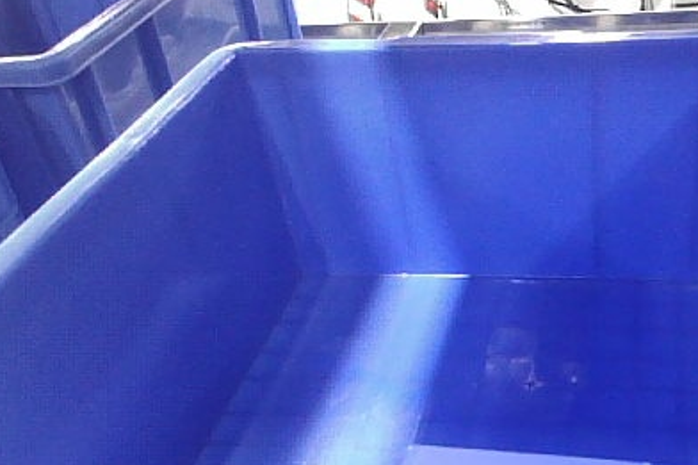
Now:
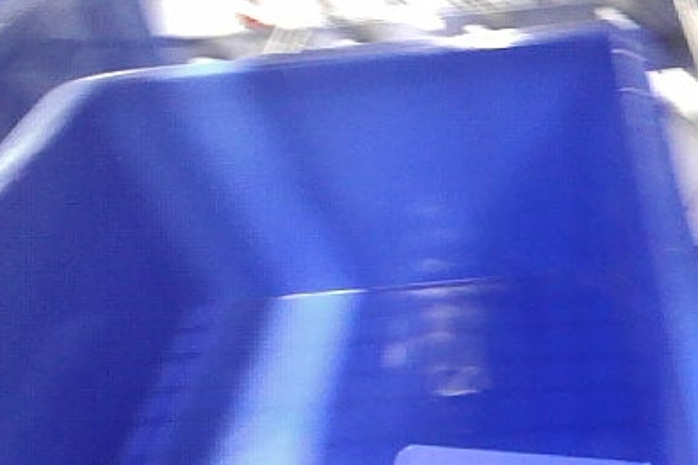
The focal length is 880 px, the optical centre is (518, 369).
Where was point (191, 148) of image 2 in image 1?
[325, 120]
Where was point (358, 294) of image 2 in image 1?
[467, 279]
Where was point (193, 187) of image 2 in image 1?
[321, 159]
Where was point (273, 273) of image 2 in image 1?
[386, 250]
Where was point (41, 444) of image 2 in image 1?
[157, 382]
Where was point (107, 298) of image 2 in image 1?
[231, 254]
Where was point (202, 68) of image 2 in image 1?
[346, 43]
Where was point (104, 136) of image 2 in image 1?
[246, 100]
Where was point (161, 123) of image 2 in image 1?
[300, 93]
